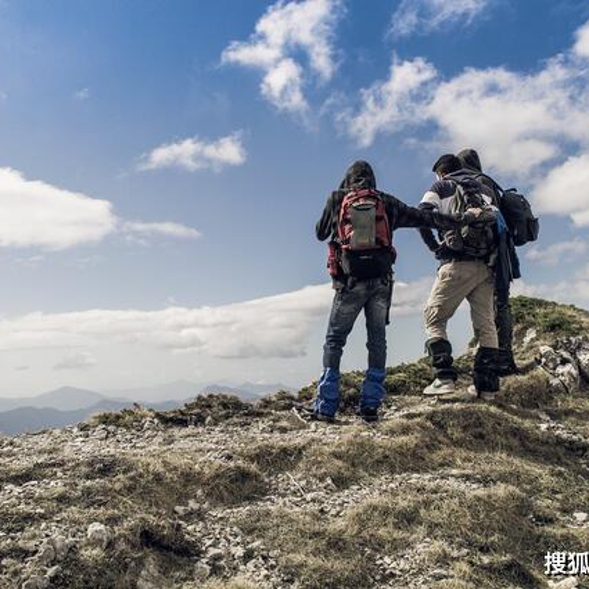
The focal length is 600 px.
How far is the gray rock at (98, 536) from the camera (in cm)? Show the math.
Opposite edges: (99, 522), (99, 547)
Real size ≈ 25.1 cm
Size in pixels = 547 - 522 = 25 px
Distance = focal length * real size / size in pixels = 600 * 25.1 / 25 = 602.4 cm
